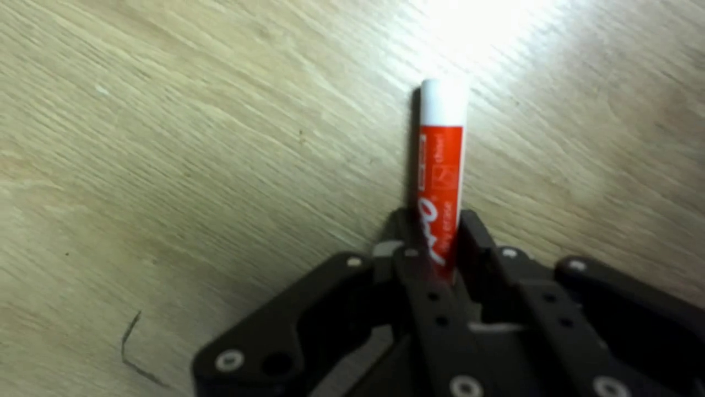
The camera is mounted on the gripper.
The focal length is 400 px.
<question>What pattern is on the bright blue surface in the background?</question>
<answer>The surface isn't bright blue; it is light tan with a wood-grain pattern.</answer>
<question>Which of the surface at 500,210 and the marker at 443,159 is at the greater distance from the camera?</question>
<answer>The surface at 500,210</answer>
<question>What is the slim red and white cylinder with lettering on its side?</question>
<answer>A marker</answer>
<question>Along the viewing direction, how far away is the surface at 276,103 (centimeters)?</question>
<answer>About 17.6 cm</answer>
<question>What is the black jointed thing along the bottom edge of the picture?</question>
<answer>A robot gripper</answer>
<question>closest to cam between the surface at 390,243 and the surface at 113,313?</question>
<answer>The surface at 390,243</answer>
